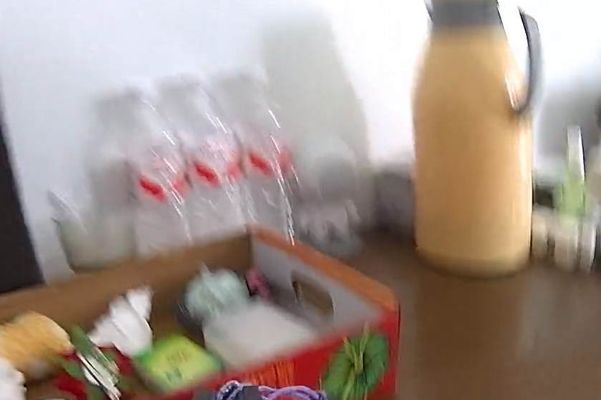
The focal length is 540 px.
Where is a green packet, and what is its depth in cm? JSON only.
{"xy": [176, 362], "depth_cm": 40.6}
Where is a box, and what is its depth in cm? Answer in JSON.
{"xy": [301, 362], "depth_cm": 31.7}
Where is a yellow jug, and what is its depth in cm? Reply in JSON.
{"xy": [473, 133], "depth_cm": 49.4}
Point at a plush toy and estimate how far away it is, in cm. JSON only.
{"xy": [1, 362], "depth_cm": 38.4}
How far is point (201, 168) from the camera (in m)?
0.561
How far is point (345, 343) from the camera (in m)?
0.328
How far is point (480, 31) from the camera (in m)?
0.462
